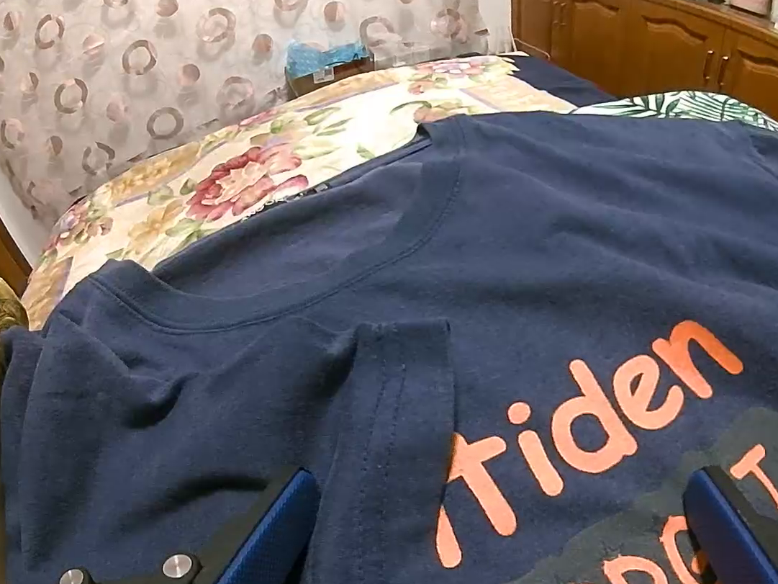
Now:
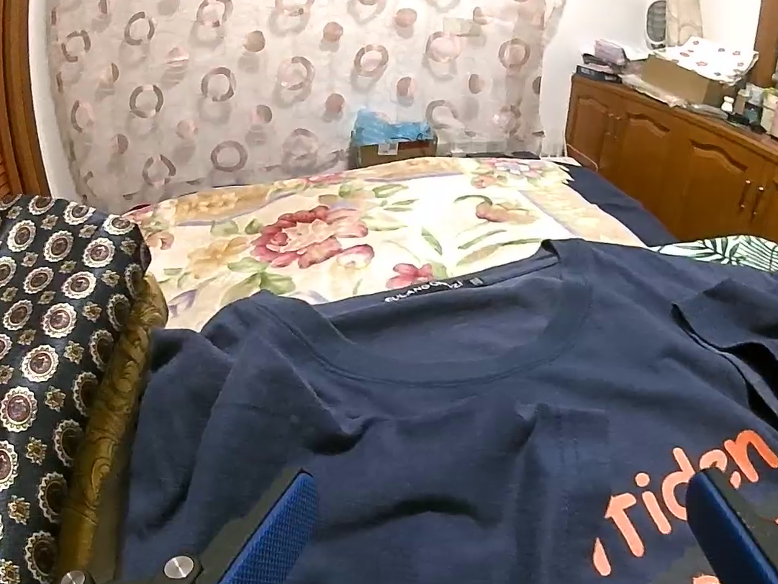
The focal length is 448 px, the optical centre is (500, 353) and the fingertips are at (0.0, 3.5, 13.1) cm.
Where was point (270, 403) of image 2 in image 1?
[74, 385]
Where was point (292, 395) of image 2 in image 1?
[94, 370]
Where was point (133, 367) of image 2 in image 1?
out of view
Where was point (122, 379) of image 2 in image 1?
out of view
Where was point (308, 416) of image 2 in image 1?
[113, 390]
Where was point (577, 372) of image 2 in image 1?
[430, 273]
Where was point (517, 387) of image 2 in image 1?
[344, 306]
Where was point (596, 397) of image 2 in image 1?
[459, 302]
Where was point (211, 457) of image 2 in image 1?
[28, 457]
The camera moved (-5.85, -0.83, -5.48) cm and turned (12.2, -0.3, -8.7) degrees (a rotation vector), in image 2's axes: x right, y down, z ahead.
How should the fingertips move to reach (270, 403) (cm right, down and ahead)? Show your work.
Match in image 1: (74, 385)
Lens distortion: too large to triangulate
Estimated depth ≈ 15.2 cm
Right of the camera ≈ -8.7 cm
Down from the camera ≈ 1.9 cm
From the fingertips = (right, down, depth) − fingertips = (-8.7, 1.9, 15.2) − (0.0, 3.5, 13.1) = (-8.7, -1.6, 2.1) cm
Is that point where the fingertips would close? no
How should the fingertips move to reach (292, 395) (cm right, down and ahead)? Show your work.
Match in image 1: (94, 370)
Lens distortion: too large to triangulate
Estimated depth ≈ 16.0 cm
Right of the camera ≈ -8.1 cm
Down from the camera ≈ 1.6 cm
From the fingertips = (right, down, depth) − fingertips = (-8.1, 1.6, 16.0) − (0.0, 3.5, 13.1) = (-8.1, -1.9, 2.9) cm
Is that point where the fingertips would close? no
